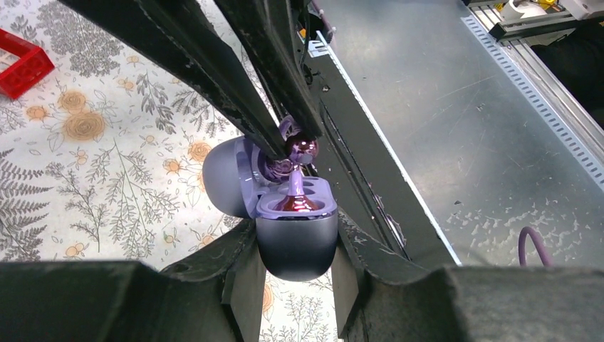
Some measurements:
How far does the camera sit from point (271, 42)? 3.4in
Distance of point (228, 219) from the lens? 14.2in
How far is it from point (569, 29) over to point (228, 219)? 36.0in
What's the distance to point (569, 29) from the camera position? 28.9in
